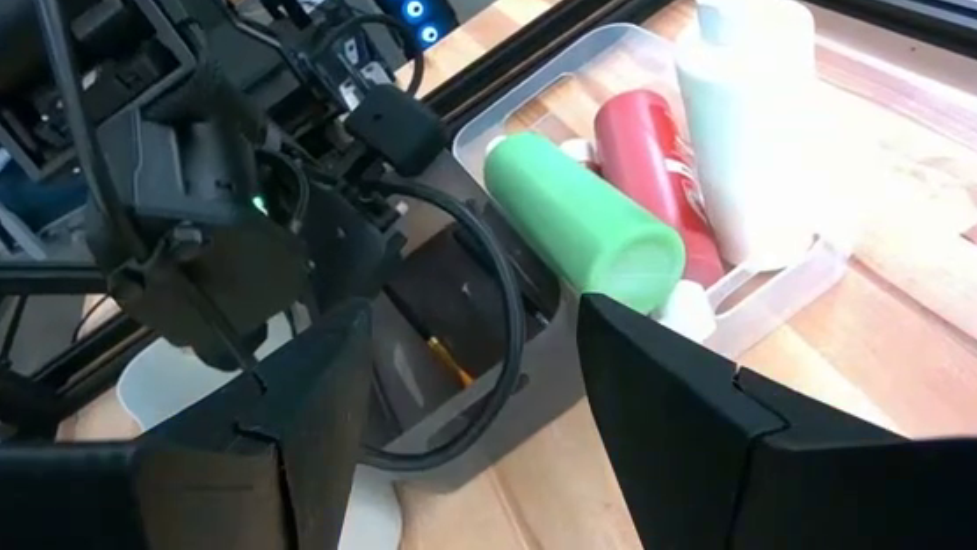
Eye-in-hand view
Looking at this frame, should the TCP go left to align with the red plastic paint bottle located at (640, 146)? Reply YES or NO.
Answer: NO
Report the distance the red plastic paint bottle lies ahead of the fingertips along the gripper's heading. Answer in a sentence.
Answer: The approach-axis offset between the TCP and the red plastic paint bottle is 22.9 centimetres.
